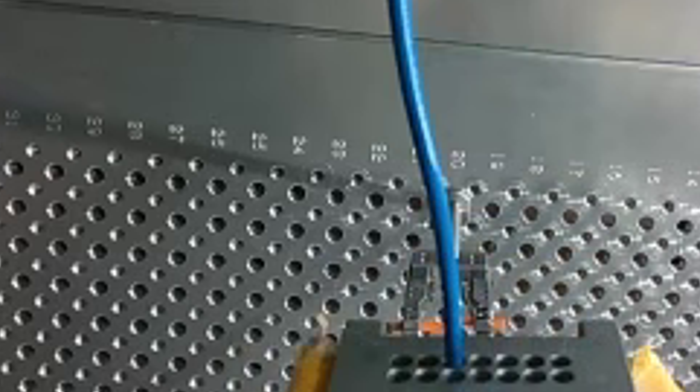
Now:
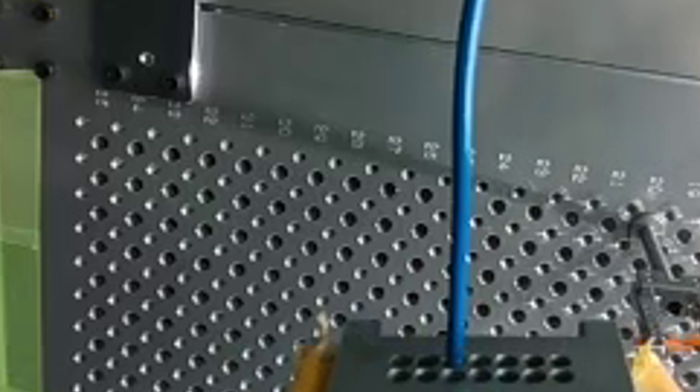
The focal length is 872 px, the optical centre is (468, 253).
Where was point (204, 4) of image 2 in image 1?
out of view
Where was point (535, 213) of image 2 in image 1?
[338, 197]
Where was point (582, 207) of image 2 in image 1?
[384, 187]
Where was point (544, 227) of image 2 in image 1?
[348, 211]
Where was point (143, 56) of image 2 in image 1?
out of view
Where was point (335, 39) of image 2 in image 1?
[97, 23]
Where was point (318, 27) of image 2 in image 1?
[77, 12]
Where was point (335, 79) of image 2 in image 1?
[103, 68]
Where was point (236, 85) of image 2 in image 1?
out of view
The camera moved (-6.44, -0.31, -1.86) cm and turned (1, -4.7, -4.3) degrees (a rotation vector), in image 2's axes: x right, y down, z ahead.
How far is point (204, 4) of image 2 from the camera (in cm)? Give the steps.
Match in image 1: out of view, so can't triangulate
Depth by eye: about 45.6 cm
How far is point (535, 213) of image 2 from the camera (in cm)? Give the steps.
Match in image 1: (338, 197)
Lens distortion: small
Corrected for the turn = (338, 197) rotated by (-1, 4.7, 4.3) degrees = (414, 206)
Disparity in x = 414 - 535 = -121 px
Pixels from centre = 414 - 468 = -54 px
Depth = (focal length * move right - pixels from centre * move ahead) / disparity = (872 * (-6.44) - (-54) * (-1.86)) / (-121) = (-5615.68 - 100.44) / (-121) = -5716.12 / (-121) = 47.2 cm
